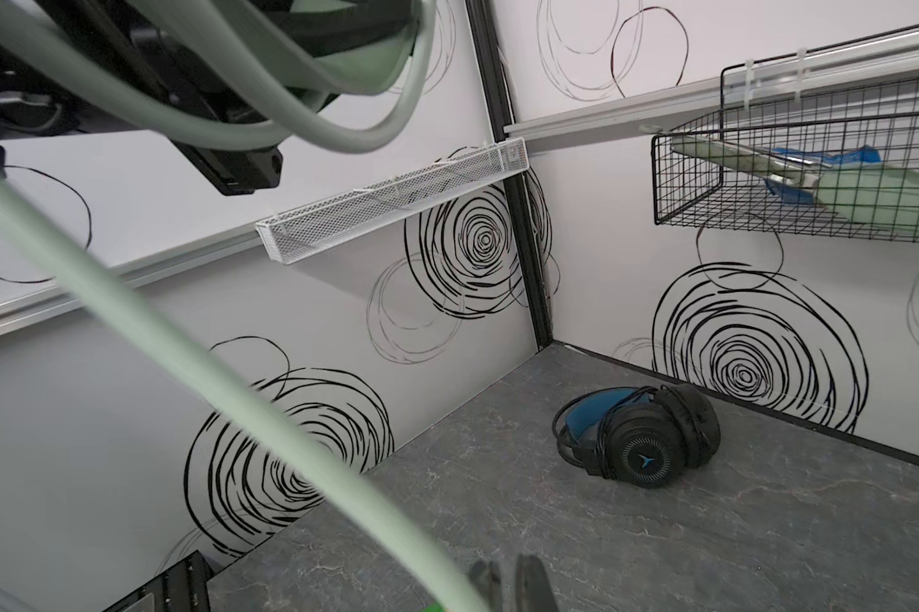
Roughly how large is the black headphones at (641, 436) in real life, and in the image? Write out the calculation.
Real span ≈ 20.7 cm
Opposite edges: (556, 441), (719, 433)
Span in pixels = √((719 - 556)² + (441 - 433)²) = 163 px
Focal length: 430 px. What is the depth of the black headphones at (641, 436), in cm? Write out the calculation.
Distance from the camera = focal length · real span / span in pixels = 430 · 20.7 / 163 = 54.6 cm
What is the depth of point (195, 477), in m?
0.628
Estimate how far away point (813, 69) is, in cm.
44.1
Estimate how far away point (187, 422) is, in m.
0.609
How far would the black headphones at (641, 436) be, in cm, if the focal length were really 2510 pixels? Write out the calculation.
Distance from the camera = focal length · real span / span in pixels = 2510 · 20.7 / 163 = 318.8 cm
